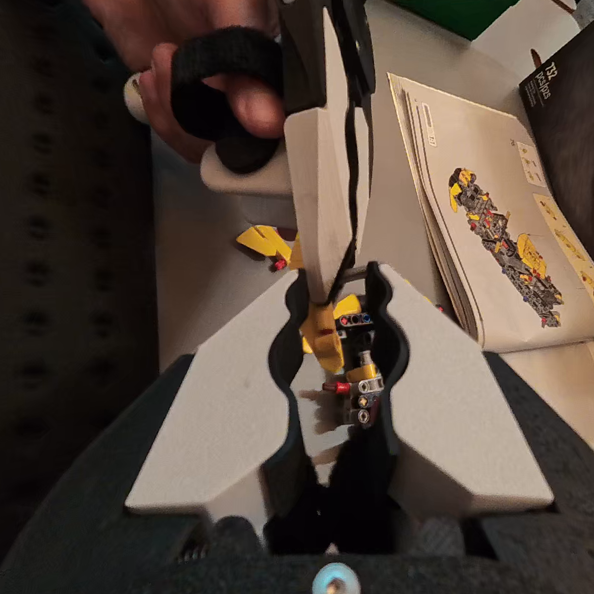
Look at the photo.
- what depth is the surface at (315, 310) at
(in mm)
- 146 millimeters.
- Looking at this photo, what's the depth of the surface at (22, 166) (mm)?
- 194 millimeters.
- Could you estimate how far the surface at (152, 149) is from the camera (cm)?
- 25.2 centimeters.
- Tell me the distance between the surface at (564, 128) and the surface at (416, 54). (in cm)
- 18.5 centimeters.
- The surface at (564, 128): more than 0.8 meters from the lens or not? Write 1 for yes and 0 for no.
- 0
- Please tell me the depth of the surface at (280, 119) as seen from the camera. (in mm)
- 145 millimeters.
